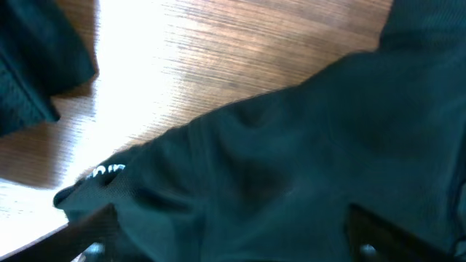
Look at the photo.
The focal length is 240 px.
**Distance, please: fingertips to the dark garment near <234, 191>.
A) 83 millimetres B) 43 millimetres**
B

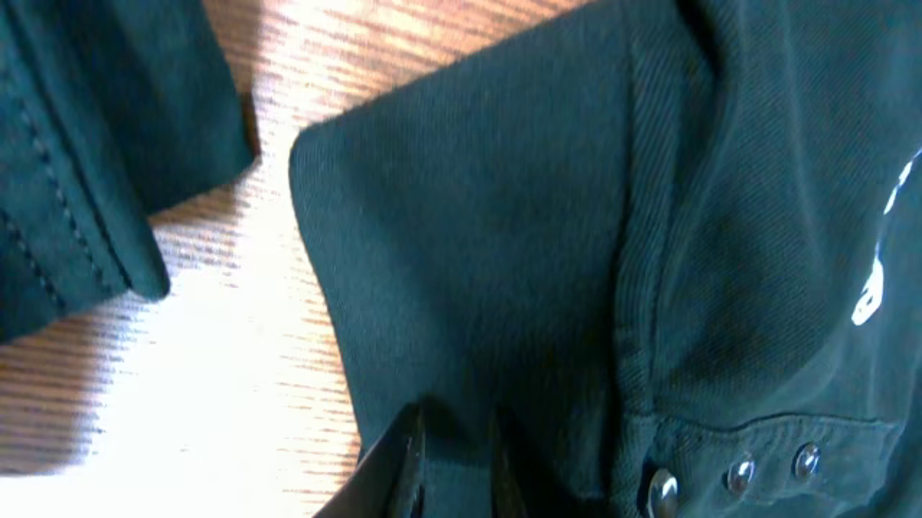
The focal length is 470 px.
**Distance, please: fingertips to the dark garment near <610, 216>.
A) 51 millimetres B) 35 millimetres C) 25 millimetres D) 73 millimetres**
A

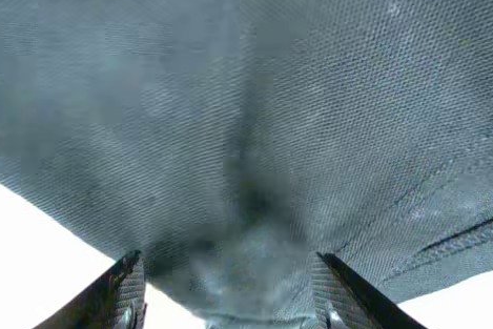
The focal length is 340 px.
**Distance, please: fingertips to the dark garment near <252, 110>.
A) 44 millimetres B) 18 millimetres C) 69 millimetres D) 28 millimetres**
A

